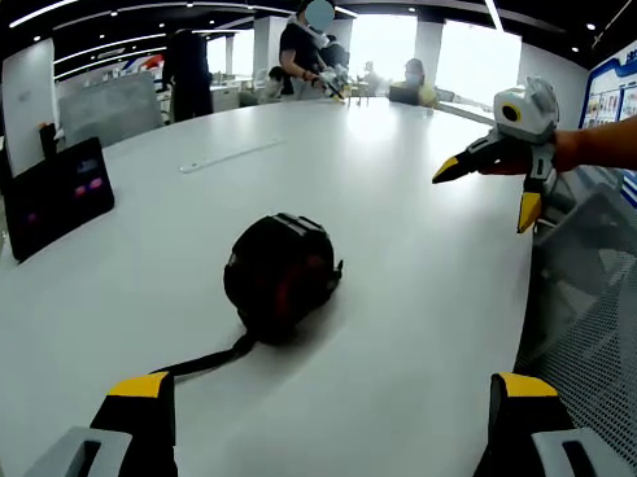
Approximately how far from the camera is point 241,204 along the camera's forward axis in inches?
15.60

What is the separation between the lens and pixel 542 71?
311.1 cm

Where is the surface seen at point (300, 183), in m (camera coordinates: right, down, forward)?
(-0.032, -0.095, 0.466)

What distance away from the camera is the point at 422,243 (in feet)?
1.091

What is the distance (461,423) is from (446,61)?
19.649 ft

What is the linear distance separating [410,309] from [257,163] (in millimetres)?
429

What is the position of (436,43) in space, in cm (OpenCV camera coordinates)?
(225.0, -399.0, 410.7)

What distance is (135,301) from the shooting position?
235mm

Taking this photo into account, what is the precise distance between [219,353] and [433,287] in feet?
0.712

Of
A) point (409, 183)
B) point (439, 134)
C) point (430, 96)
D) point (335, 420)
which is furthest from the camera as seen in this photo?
point (430, 96)

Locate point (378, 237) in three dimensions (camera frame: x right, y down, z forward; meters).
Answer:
(0.074, -0.001, 0.338)

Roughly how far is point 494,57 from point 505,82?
540 millimetres

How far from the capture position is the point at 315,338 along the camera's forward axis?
0.712 feet

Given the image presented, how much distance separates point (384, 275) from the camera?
0.282 m

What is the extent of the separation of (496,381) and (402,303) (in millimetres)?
165

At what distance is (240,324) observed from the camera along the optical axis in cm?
22.5

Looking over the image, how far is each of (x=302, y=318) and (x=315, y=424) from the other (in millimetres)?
85

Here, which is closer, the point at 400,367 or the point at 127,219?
the point at 400,367

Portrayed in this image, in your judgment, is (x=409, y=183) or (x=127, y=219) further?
(x=409, y=183)

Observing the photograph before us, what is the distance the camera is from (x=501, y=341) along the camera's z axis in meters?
0.206

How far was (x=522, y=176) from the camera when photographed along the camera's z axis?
63.8 centimetres

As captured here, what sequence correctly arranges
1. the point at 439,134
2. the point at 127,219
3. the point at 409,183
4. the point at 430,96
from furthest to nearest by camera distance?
the point at 430,96 > the point at 439,134 > the point at 409,183 > the point at 127,219

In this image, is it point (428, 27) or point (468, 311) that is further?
point (428, 27)
